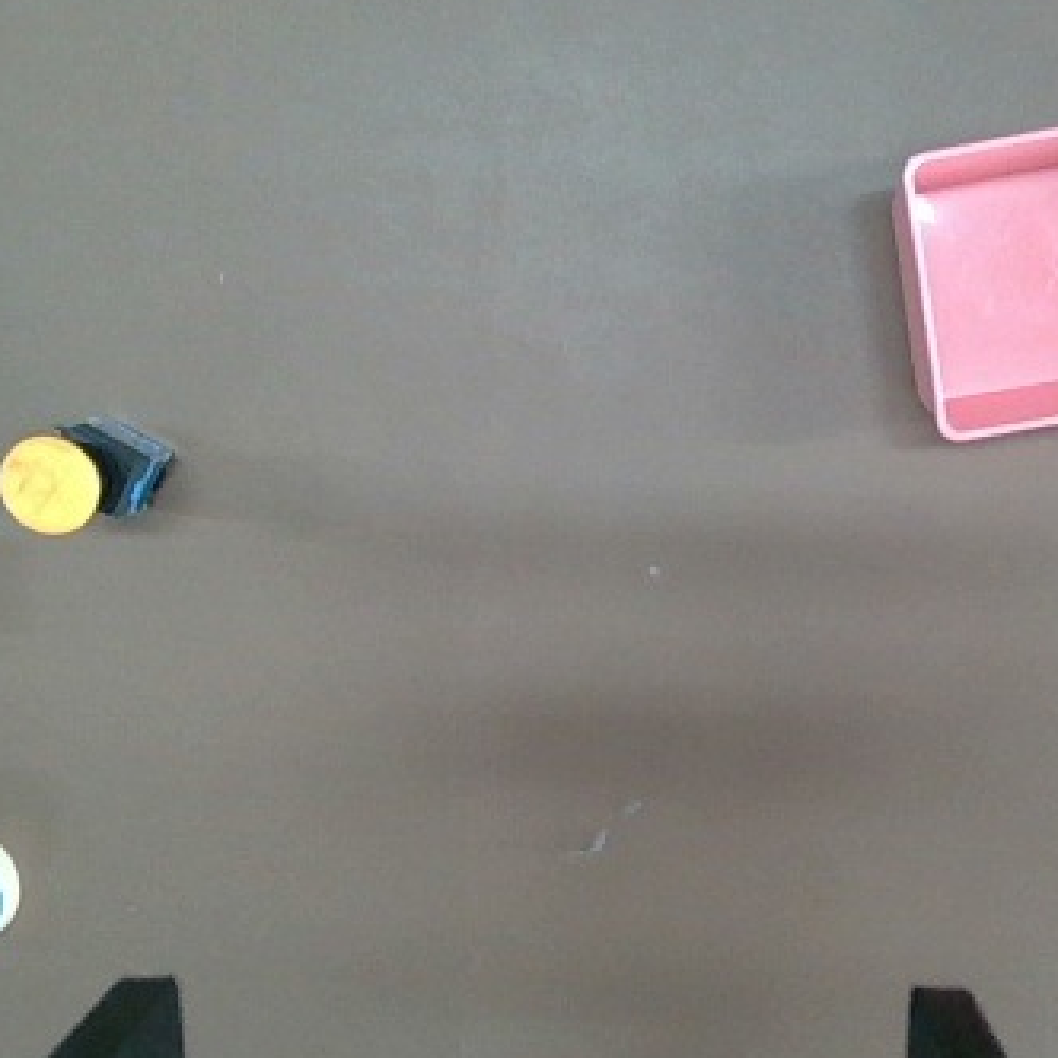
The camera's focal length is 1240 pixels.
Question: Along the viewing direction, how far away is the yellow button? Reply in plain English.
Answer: Roughly 47.9 centimetres.

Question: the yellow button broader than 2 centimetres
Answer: Yes.

